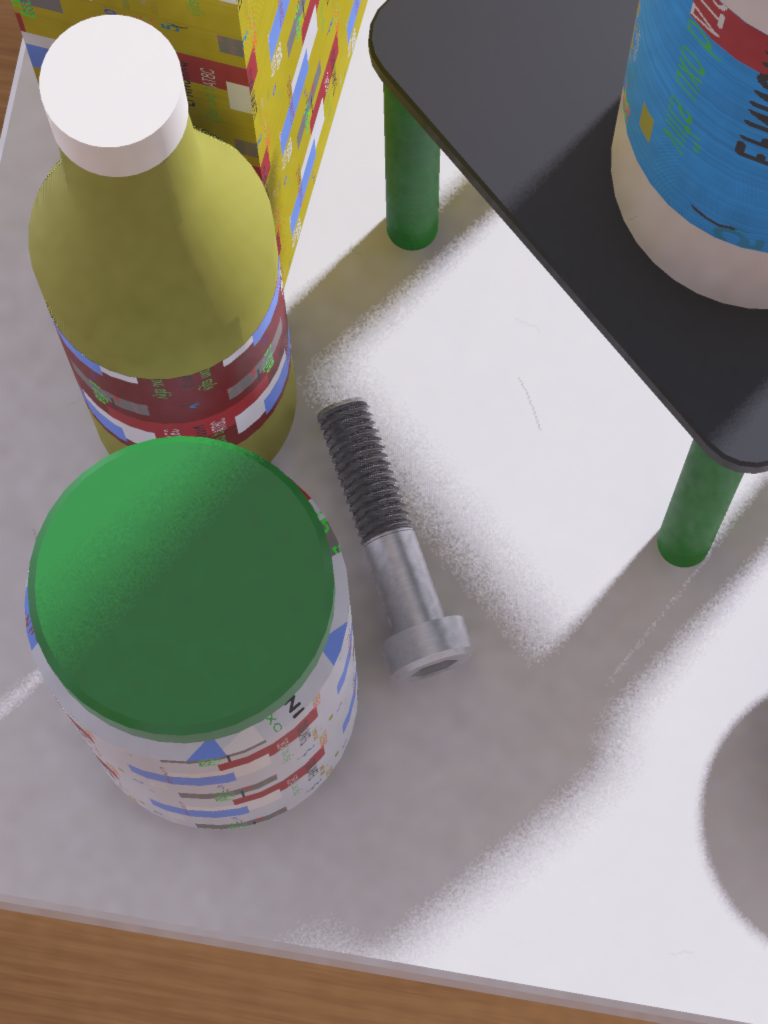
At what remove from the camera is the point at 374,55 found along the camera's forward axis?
0.688 metres

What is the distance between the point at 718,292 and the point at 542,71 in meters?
0.074

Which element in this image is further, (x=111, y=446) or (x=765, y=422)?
(x=111, y=446)

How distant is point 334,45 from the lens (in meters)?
0.779

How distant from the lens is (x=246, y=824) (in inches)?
29.78

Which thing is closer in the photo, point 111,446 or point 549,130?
point 549,130

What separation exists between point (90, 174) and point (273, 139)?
0.125 metres

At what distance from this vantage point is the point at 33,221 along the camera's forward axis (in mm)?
659

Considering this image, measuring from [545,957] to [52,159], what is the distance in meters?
0.277

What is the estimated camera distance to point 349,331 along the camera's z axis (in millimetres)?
803

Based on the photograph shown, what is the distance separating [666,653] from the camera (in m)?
0.778

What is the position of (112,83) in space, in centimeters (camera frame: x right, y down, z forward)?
(-5.7, -9.0, 57.4)

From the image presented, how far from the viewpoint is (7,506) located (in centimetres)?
79.0

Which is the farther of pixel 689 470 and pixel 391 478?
pixel 391 478

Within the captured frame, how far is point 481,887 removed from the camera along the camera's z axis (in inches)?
29.99

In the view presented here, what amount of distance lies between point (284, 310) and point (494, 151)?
0.247 ft

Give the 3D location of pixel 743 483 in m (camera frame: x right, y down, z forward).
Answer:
(0.104, -0.008, 0.790)

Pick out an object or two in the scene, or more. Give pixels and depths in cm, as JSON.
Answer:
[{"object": "bolt", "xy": [392, 549], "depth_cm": 76.5}, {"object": "jar", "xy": [196, 630], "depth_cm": 63.2}]
